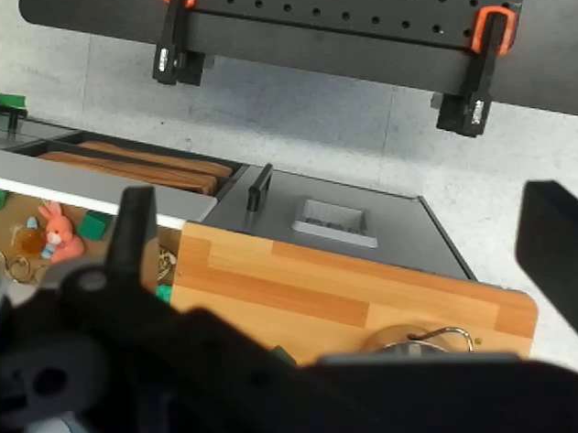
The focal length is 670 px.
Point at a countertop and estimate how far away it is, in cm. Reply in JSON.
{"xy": [282, 273], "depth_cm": 75.5}
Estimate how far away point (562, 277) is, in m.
0.135
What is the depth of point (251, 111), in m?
1.312
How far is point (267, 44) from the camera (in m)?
0.598
